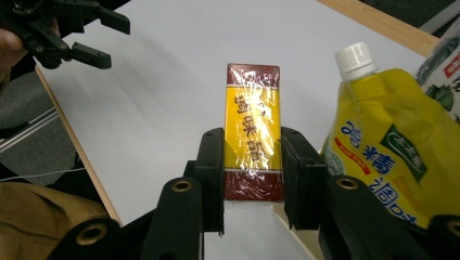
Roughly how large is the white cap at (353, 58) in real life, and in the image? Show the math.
True span ≈ 2.0 cm
Edge pixels: (348, 46), (361, 76)
Span in the image = √((361 - 348)² + (76 - 46)²) = 33 px
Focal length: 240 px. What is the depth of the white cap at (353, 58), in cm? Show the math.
Depth = focal length × true span / span in the image = 240 × 2.0 / 33 = 14.5 cm
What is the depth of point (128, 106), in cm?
40.3
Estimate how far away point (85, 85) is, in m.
0.439
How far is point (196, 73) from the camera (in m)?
0.418
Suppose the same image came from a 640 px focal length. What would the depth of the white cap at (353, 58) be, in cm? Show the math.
Depth = focal length × true span / span in the image = 640 × 2.0 / 33 = 38.8 cm
